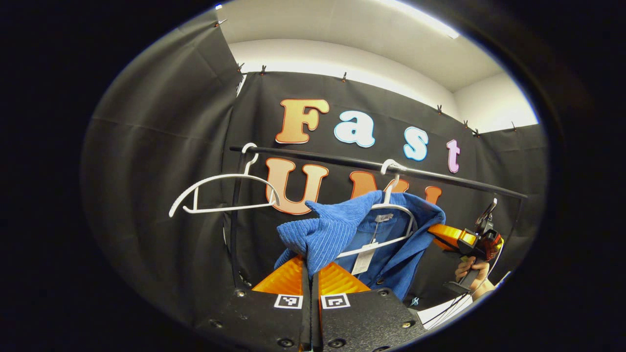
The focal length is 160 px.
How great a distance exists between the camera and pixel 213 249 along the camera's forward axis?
2.292ft

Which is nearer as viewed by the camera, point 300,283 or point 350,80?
point 300,283

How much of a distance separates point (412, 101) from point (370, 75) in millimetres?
374

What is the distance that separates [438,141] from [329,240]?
1091mm

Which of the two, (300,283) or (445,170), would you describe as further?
(445,170)

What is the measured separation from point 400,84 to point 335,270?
1310 mm

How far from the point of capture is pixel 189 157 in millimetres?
528

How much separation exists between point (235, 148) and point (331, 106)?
2.145 feet

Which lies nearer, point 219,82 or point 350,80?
point 219,82

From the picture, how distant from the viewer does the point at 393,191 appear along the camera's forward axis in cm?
77.5

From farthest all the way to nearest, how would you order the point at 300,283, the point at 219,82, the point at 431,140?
1. the point at 431,140
2. the point at 219,82
3. the point at 300,283

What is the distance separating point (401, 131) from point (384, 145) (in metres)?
0.168

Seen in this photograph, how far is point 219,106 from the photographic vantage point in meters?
0.676

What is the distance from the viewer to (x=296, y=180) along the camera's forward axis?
0.787m

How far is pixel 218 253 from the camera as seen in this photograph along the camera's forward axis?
72.9 centimetres

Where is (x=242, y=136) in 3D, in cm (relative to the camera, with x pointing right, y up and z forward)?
(-40.7, 27.3, 81.3)

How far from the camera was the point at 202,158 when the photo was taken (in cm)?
62.5

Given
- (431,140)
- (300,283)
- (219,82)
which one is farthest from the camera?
(431,140)

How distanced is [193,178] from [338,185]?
2.359 feet

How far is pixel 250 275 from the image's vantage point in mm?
866

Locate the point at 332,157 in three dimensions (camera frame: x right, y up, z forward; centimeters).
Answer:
(4.0, 4.7, 30.5)

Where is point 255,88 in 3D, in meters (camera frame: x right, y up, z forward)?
(-0.373, 0.669, 0.815)

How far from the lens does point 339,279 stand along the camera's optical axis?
0.089 m
